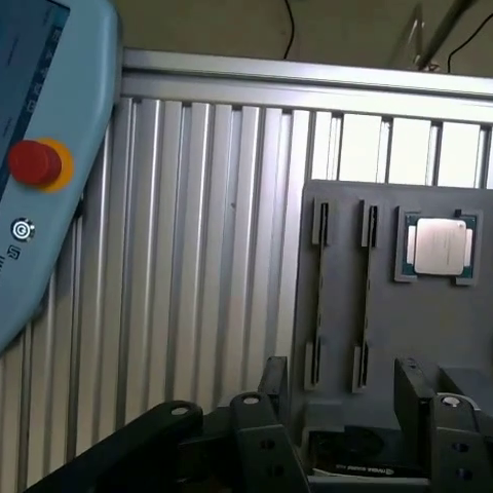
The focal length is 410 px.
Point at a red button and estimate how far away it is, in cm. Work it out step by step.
Position in the image: (35, 163)
Edge pixels: (27, 184), (40, 144)
Size in pixels = sqrt((40 - 27)**2 + (184 - 144)**2) = 42 px
Real size ~ 2.8 cm
Distance = focal length * real size / size in pixels = 410 * 2.8 / 42 = 27.3 cm
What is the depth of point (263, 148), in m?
0.323
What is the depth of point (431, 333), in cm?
32.2
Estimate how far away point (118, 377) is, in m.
0.332
